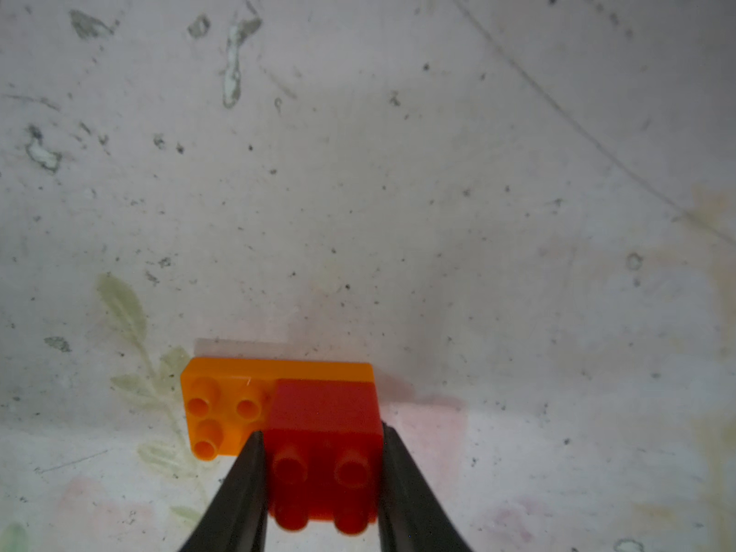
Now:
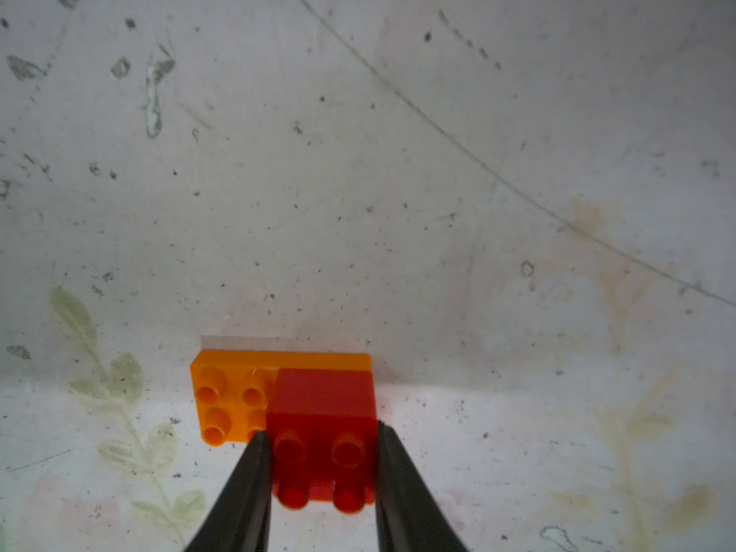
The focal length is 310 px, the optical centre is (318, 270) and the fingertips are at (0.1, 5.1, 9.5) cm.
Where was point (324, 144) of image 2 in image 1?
[423, 119]
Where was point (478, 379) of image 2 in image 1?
[566, 380]
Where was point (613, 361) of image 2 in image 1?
[717, 364]
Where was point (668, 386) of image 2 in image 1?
out of view
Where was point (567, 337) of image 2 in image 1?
[669, 337]
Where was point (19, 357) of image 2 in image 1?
[58, 349]
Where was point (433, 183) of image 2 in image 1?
[540, 165]
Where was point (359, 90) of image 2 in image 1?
[469, 57]
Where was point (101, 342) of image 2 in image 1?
[151, 334]
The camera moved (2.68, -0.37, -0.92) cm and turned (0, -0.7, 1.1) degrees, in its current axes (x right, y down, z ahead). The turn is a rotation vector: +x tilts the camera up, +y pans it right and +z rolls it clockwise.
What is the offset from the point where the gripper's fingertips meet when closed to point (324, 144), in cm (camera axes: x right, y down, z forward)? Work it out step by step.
Same point in image 1: (423, 119)
Lens distortion: small
With the camera's turn undone = (423, 119) rotated by (0, 0.7, -1.1) degrees = (424, 116)
Shift in x = 424 - 324 = 100 px
Pixels from centre = 424 - 318 = 106 px
Depth = (focal length * move right - pixels from centre * move ahead) / shift = (310 * 2.68 - 106 * (-0.92)) / 100 = (830.8 - (-97.52)) / 100 = 928.32 / 100 = 9.3 cm
Right of the camera ≈ 0.2 cm
Down from the camera ≈ -3.5 cm
From the fingertips = (right, down, depth) - fingertips = (0.2, -3.5, 9.3) - (0.1, 5.1, 9.5) = (0.1, -8.6, -0.2) cm
Between the fingers? no
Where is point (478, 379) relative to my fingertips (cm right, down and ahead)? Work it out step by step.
Same point in image 1: (566, 380)
Lens distortion: small
With the camera's turn undone = (566, 380) rotated by (0, 0.7, -1.1) degrees = (574, 376)
Shift in x = 574 - 478 = 96 px
Pixels from centre = 574 - 318 = 256 px
Depth = (focal length * move right - pixels from centre * move ahead) / shift = (310 * 2.68 - 256 * (-0.92)) / 96 = (830.8 - (-235.52)) / 96 = 1066.32 / 96 = 11.1 cm
Right of the camera ≈ 5.8 cm
Down from the camera ≈ 3.6 cm
From the fingertips = (right, down, depth) - fingertips = (5.8, 3.6, 11.1) - (0.1, 5.1, 9.5) = (5.7, -1.5, 1.6) cm
Between the fingers? no
